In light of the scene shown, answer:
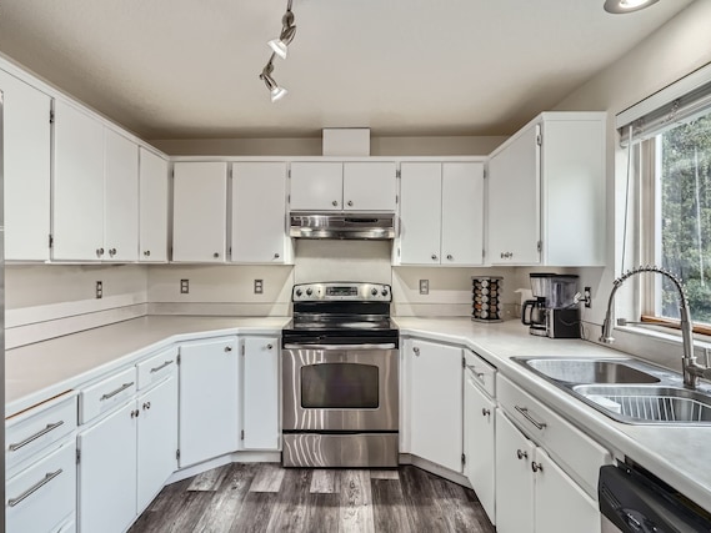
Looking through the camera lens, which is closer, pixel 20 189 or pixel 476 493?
pixel 20 189

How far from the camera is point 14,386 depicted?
4.17ft

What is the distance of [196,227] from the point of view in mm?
2802

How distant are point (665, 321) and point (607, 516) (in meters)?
1.16

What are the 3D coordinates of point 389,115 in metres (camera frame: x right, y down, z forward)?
(0.23, -1.05, 2.67)

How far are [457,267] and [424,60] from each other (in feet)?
5.47

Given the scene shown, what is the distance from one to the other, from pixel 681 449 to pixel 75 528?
6.51ft

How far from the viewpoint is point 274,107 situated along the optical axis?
2.53m

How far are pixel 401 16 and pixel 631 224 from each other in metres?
1.47

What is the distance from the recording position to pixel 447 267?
3.15 metres

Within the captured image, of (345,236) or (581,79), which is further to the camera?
(345,236)

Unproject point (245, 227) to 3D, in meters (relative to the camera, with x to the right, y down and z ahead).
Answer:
(-0.82, -0.29, 2.81)

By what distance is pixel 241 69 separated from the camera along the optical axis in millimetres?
2007

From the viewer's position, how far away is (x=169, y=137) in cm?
313

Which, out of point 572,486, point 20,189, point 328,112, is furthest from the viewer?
point 328,112

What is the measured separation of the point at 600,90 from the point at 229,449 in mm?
3043

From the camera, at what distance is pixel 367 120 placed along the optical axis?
2763 mm

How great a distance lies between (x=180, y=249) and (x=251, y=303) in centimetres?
71

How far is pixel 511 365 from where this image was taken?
1.65 metres

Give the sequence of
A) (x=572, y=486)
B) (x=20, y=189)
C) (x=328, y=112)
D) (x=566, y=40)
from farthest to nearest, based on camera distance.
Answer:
(x=328, y=112) > (x=566, y=40) > (x=20, y=189) > (x=572, y=486)

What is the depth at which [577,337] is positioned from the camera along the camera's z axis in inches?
87.0

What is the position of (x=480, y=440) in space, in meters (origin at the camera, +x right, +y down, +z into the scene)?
(0.65, 0.91, 2.04)

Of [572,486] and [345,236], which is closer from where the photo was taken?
[572,486]
